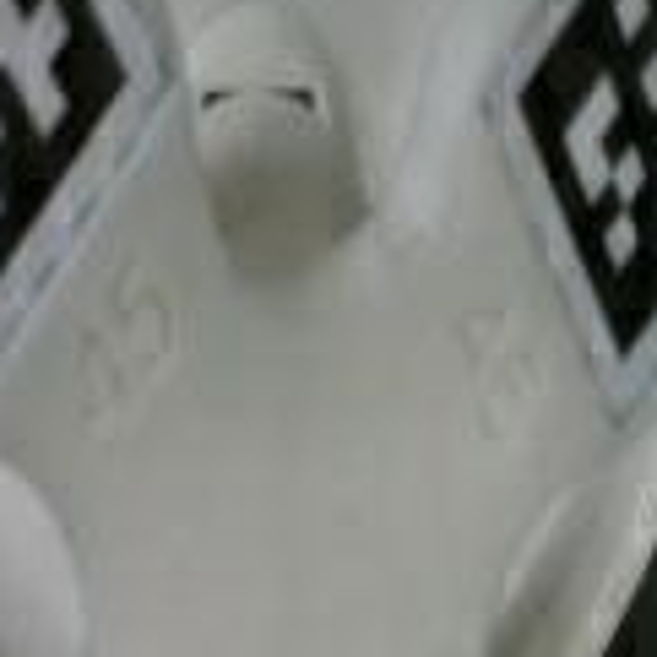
1. Give the 3D distance separating the spot at pixel column 154, row 371 and the spot at pixel column 133, row 382.
approx. 2 millimetres
2. Which is closest to the camera between the spot at pixel column 545, row 589 and the spot at pixel column 154, row 371?
the spot at pixel column 154, row 371
3. Can you tell how far the spot at pixel column 589, row 181 is from the camera?
approx. 84 millimetres
4. What's the distance to the spot at pixel column 133, row 382 from the camera position?
approx. 76 millimetres
5. The spot at pixel column 513, row 160 closer than 200 millimetres to the lens? (yes/no)
yes
6. Less than 100 millimetres from the camera: is that where the spot at pixel column 13, row 437 is? (yes/no)
yes
7. How far is the spot at pixel column 426, row 257 from me, looking through this camera?
approx. 81 millimetres
8. Give me the direct distance from the spot at pixel column 426, row 257 to the spot at pixel column 545, row 589.
approx. 144 millimetres
